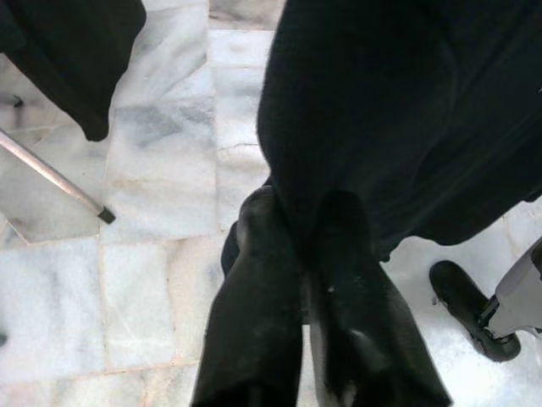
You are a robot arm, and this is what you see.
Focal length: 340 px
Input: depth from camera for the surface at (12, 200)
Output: 83.9 centimeters
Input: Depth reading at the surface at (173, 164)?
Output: 81.7 centimeters
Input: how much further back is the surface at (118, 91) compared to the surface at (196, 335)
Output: 23.8 centimeters
